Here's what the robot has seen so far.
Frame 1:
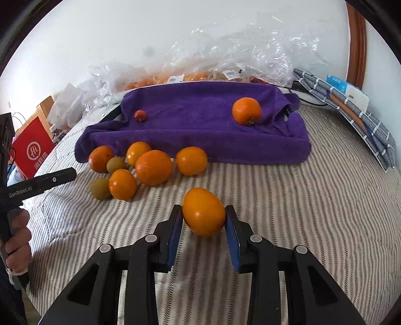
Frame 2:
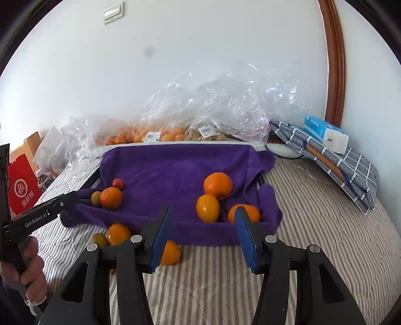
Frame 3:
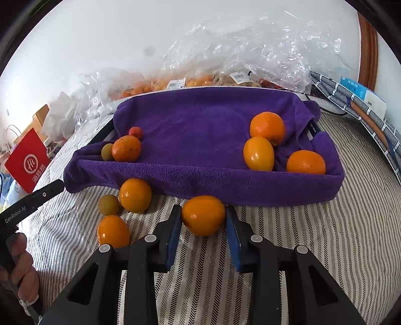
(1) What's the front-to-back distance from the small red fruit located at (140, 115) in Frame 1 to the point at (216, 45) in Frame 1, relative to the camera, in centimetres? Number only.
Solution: 9.1
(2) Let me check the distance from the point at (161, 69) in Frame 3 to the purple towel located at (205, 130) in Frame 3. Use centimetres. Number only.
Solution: 30.8
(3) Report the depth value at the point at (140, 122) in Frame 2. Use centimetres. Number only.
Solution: 46.7
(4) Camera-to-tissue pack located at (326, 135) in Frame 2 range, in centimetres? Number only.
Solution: 28.4
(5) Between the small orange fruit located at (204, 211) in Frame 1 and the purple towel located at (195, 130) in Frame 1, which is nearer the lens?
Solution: small orange fruit
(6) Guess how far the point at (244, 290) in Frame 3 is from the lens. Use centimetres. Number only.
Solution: 8.6
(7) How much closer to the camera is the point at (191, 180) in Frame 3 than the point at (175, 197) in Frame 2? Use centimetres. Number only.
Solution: 12.1
